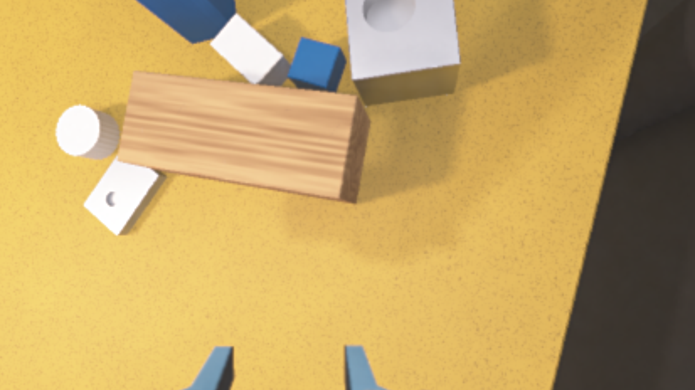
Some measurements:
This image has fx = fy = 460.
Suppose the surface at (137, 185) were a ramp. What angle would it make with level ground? 1°
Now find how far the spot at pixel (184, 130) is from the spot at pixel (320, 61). 11.8 cm
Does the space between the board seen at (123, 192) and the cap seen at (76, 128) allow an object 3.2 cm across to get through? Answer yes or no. no
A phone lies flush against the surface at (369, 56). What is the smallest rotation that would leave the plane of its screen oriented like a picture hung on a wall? 90°
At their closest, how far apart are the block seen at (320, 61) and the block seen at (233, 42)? 0.8 cm
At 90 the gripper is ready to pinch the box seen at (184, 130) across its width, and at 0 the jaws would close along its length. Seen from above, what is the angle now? 11°
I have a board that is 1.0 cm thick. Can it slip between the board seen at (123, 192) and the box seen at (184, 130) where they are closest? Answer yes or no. no
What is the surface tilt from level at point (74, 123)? 0°
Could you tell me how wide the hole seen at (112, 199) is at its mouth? 1.4 cm
